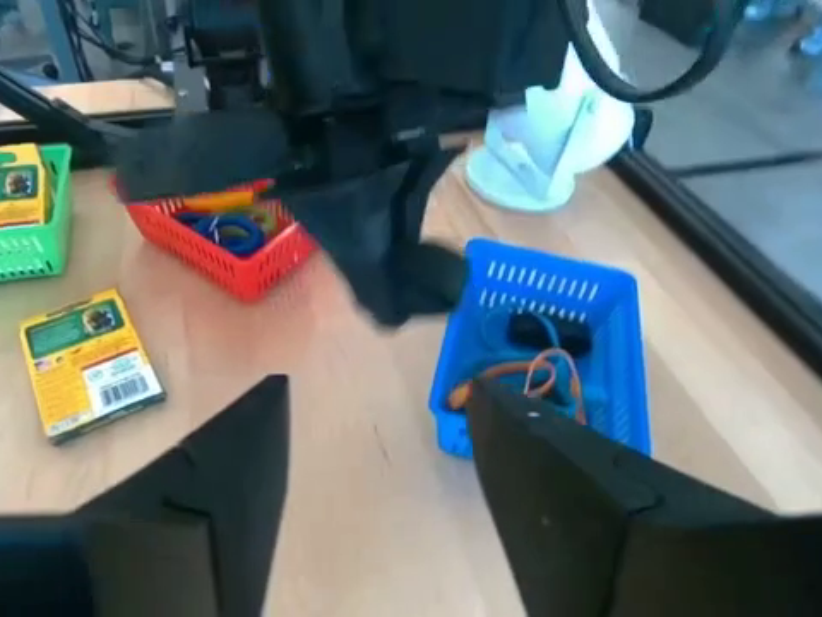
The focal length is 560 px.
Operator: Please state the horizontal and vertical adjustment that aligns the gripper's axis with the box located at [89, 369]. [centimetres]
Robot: Left: 17.1 centimetres, then down: 11.2 centimetres
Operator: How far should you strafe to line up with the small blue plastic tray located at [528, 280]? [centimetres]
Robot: Right: 12.7 centimetres
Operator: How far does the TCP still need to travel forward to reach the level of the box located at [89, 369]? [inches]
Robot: 9.0 inches
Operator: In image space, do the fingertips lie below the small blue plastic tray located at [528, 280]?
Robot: Yes
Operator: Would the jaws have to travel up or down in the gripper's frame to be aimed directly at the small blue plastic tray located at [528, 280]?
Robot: Down
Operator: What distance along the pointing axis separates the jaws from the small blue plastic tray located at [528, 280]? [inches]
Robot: 11.0 inches
